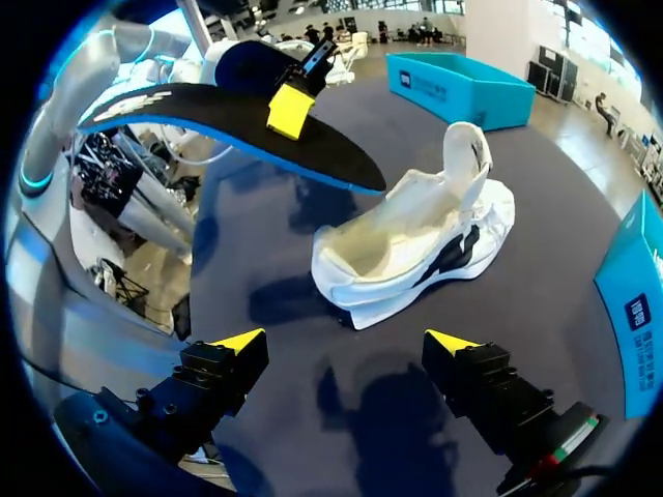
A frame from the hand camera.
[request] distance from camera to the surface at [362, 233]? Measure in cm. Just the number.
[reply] 20.3
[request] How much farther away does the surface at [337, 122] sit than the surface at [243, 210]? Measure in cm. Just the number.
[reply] 11.3
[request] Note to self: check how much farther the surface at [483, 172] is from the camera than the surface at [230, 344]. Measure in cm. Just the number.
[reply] 4.5
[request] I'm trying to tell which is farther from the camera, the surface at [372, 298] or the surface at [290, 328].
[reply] surface at [290, 328]
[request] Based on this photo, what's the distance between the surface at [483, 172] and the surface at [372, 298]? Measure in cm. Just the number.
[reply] 13.6
